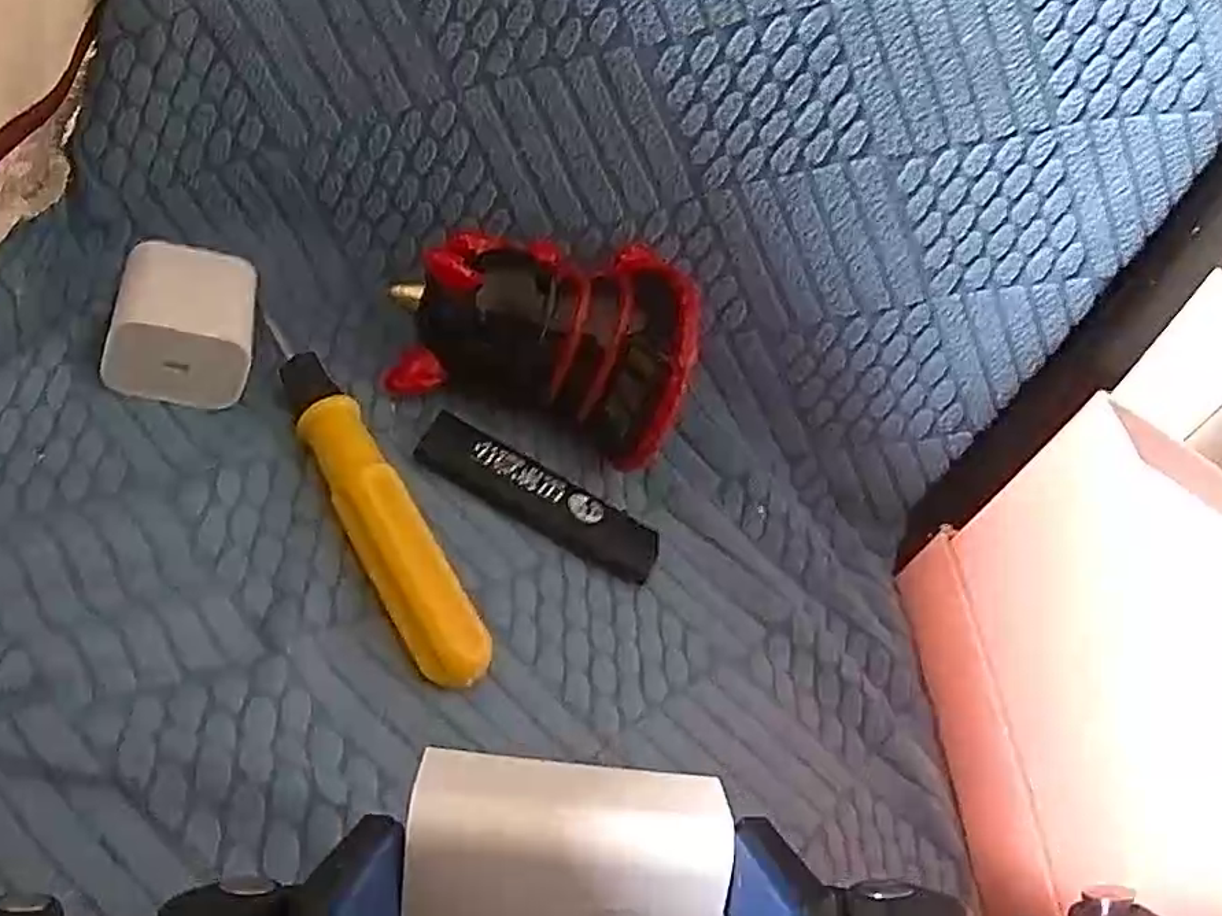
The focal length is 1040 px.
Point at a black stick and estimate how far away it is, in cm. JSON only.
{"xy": [536, 477], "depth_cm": 34.3}
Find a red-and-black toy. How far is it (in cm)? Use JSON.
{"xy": [571, 338], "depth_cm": 33.6}
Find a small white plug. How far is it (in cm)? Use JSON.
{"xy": [180, 327], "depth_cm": 27.9}
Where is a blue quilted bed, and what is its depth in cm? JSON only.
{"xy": [708, 84], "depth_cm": 31.2}
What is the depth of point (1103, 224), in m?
0.332
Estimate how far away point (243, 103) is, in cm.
30.4
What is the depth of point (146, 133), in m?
0.302
